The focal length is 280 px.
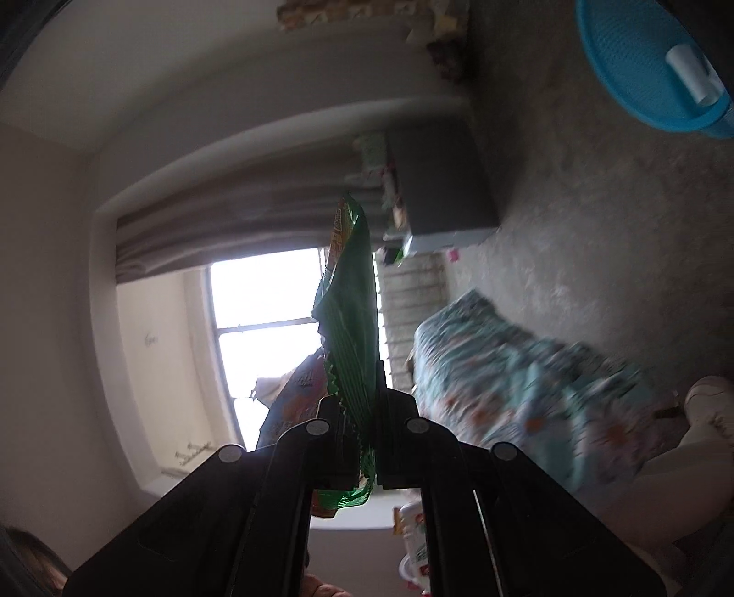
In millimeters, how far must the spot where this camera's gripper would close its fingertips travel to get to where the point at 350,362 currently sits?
48

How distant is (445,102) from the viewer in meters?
1.07

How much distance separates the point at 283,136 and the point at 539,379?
1540 millimetres

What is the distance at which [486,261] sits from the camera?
1.37 m

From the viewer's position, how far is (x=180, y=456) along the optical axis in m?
2.09

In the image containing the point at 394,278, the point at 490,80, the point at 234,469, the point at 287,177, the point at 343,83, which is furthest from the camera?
the point at 394,278

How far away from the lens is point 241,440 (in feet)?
9.49

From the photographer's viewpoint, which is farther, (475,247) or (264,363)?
(264,363)

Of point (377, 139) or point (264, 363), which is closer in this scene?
point (377, 139)

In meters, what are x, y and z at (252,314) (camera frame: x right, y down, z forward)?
(-1.213, 0.112, 2.890)

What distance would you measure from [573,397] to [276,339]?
2914mm

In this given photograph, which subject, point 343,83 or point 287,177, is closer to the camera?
point 343,83

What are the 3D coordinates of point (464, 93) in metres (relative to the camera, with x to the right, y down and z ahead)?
(0.482, -1.016, 1.027)

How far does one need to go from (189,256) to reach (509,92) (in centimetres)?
185.1

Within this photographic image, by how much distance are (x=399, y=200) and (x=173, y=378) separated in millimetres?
2719

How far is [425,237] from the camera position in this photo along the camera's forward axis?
1198 millimetres

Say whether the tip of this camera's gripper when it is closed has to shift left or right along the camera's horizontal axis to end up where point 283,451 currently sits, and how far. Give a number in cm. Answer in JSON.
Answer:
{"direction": "left", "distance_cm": 2.1}

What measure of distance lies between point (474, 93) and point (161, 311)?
3140 millimetres

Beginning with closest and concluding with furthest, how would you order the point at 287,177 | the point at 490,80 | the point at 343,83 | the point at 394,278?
the point at 490,80 → the point at 343,83 → the point at 287,177 → the point at 394,278

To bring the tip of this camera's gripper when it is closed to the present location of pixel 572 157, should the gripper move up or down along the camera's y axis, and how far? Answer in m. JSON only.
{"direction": "up", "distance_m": 0.417}

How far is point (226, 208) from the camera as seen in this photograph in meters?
1.52

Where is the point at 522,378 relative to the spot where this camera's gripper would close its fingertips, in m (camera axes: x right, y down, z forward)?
(0.163, 0.041, 0.124)

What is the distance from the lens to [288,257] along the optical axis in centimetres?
285.1

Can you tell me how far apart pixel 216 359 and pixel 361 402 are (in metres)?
3.28

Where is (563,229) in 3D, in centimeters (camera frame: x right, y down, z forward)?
(57.9, -21.5, 65.3)

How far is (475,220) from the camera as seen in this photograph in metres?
1.14

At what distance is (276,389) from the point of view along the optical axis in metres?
2.19
